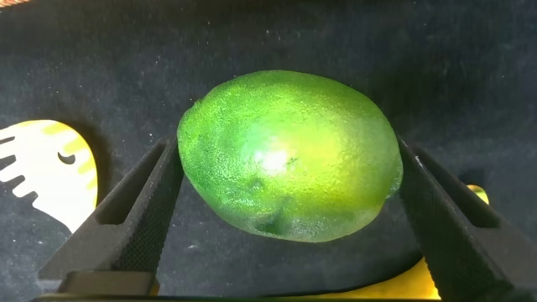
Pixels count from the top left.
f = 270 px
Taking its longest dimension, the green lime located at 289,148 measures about eight centimetres.
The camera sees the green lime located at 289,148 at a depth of eight centimetres.
